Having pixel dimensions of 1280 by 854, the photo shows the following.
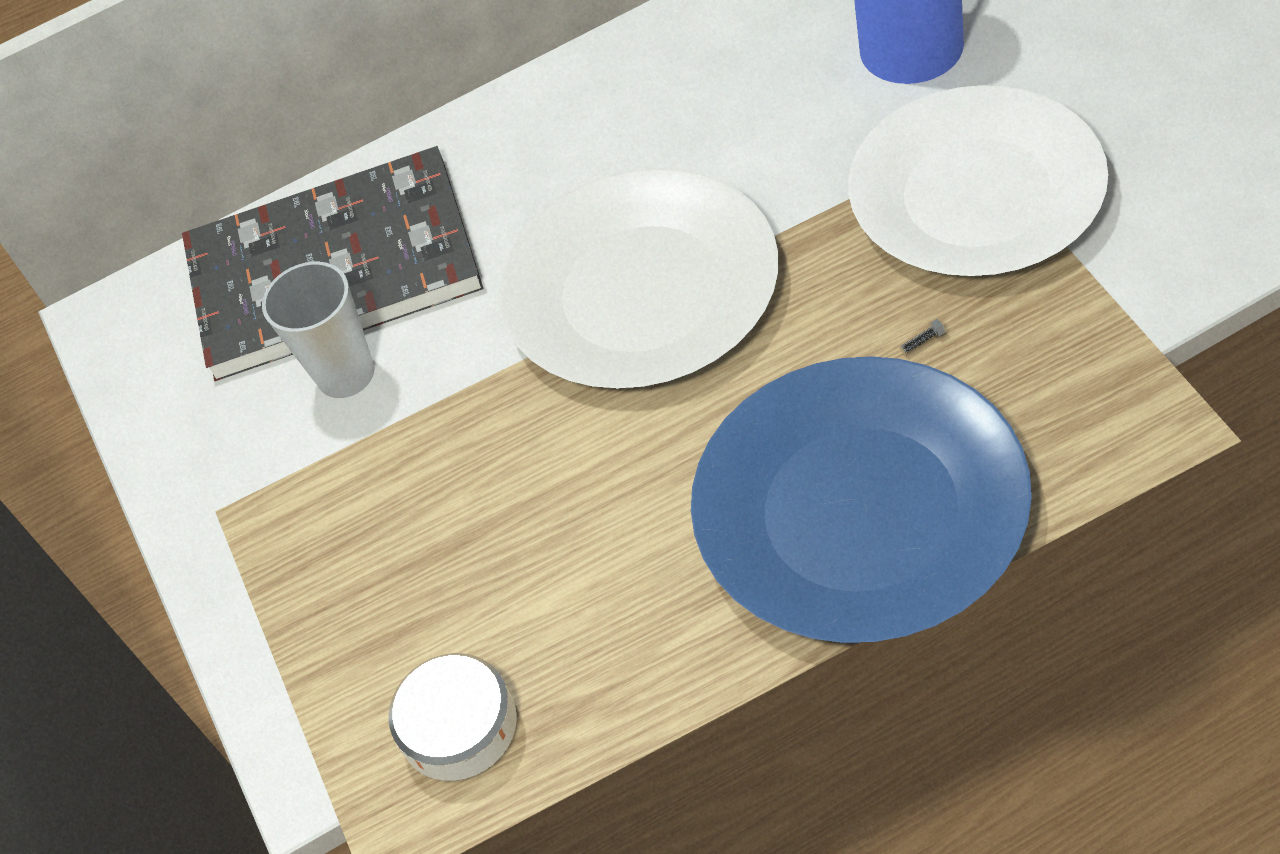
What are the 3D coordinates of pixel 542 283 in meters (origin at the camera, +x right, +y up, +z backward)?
(-0.080, 0.118, -1.464)

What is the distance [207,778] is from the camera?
6.560ft

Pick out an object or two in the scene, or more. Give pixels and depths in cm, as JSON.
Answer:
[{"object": "cup", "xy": [327, 341], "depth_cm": 137.7}, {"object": "bolt", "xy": [924, 336], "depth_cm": 136.4}]

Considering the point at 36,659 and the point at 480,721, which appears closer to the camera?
the point at 480,721

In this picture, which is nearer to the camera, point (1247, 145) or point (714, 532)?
point (714, 532)

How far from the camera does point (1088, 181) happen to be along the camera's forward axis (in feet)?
4.639

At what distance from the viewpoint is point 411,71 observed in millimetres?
1745

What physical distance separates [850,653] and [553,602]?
921mm

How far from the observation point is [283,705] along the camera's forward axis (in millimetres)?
1289

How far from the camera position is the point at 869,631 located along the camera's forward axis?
1.214 meters

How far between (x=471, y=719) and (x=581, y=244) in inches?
17.70

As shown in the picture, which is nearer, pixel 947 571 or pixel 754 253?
pixel 947 571

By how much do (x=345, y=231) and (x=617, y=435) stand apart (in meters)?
0.330

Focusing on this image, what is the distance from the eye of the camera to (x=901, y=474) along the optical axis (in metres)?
1.302

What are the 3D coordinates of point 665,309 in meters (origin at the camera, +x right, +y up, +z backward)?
(0.021, 0.095, -1.432)

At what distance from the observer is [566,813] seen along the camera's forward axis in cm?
209.6

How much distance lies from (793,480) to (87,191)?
76.3 cm

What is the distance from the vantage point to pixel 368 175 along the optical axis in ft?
5.119
